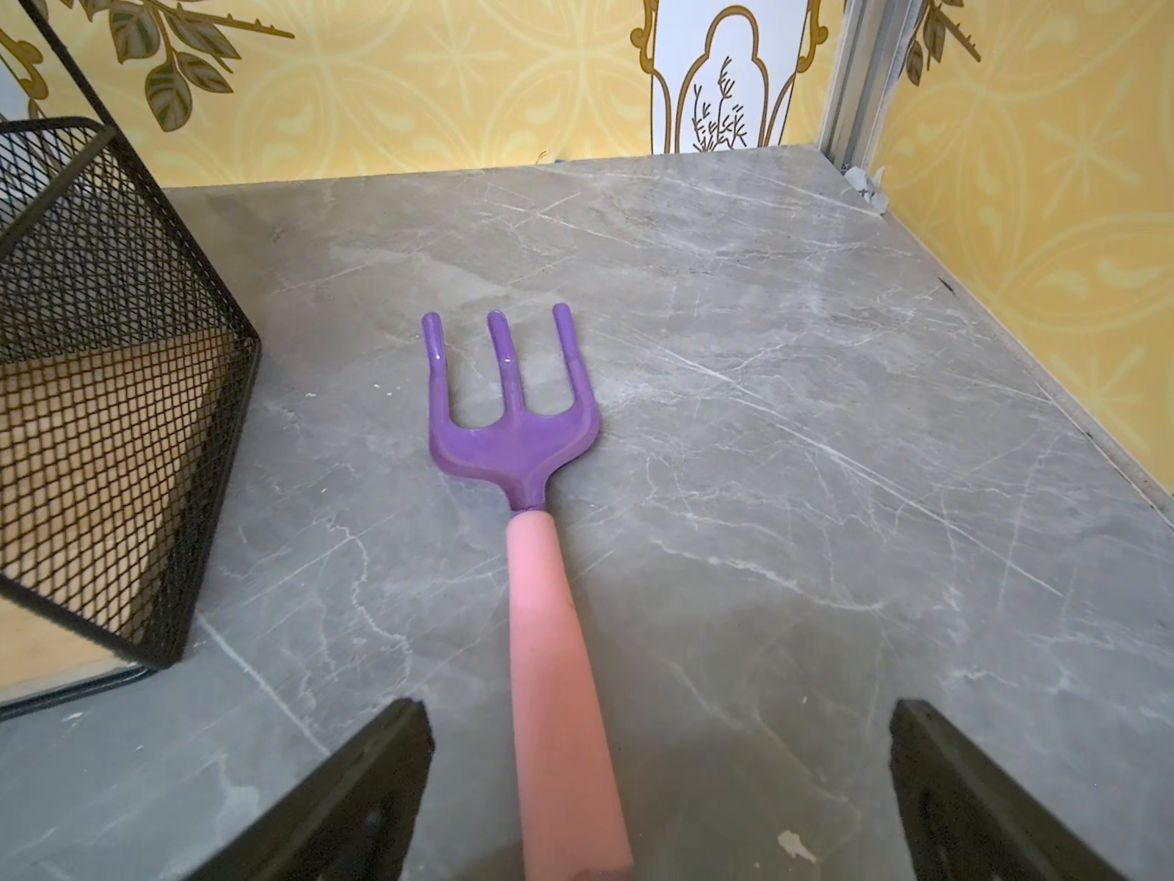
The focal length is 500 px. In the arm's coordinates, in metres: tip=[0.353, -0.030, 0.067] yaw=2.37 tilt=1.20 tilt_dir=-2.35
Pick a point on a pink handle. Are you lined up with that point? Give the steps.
Pink handle: at (569, 799)
Where the gripper would land if lowered straight down: (647, 788)
Offset right in the image ≈ -0.020 m
Offset up in the image ≈ -0.005 m
Image right, in the arm's axes = (cos(yaw), sin(yaw)) = (cos(2.37), sin(2.37)) = (-0.717, 0.697)
Image up, in the arm's axes = (-sin(yaw), cos(yaw)) = (-0.697, -0.717)
Move = offset right × image right + offset up × image up = -0.020 × (-0.717, 0.697) + (-0.005) × (-0.697, -0.717) = (0.018, -0.010) m
Goal = tip + move = (0.353, -0.030) + (0.018, -0.010) = (0.371, -0.040) m
Length of the move = √(0.018² + (-0.010)²) = 0.021 m
Lined up (within 0.02 m)? 0.021 ≥ 0.02, so no
